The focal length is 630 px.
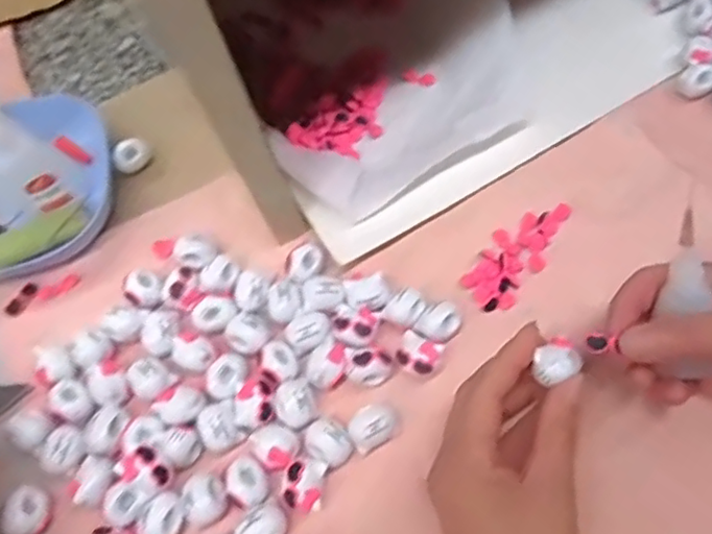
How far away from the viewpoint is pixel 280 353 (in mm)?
370

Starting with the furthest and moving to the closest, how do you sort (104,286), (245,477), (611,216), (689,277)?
(104,286) > (611,216) > (245,477) > (689,277)

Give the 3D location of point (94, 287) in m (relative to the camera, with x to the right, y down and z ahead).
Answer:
(-0.169, 0.012, 0.427)

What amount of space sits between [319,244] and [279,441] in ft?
0.394

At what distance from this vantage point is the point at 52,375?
388 mm

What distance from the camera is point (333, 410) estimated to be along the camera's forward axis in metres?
0.363

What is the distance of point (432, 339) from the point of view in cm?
35.8

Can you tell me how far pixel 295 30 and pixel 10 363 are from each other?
0.981ft

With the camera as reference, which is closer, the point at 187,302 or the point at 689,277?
the point at 689,277

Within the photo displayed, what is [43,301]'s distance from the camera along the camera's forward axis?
0.424m

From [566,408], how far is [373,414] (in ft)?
0.344

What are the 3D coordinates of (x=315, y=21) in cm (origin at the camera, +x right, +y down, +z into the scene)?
(-3.0, -19.1, 47.8)

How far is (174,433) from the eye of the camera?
35.2 cm

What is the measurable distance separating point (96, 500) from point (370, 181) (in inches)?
9.26

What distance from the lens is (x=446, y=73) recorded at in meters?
0.428

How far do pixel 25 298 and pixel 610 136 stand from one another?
0.400 meters

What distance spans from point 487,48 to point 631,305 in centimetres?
21.6

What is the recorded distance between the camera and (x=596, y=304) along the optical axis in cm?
37.0

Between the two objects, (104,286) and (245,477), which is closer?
(245,477)

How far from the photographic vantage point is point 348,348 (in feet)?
1.209

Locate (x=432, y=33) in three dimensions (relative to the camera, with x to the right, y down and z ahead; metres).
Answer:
(0.056, -0.170, 0.443)

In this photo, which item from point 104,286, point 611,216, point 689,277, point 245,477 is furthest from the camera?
point 104,286

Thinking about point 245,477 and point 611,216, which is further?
point 611,216
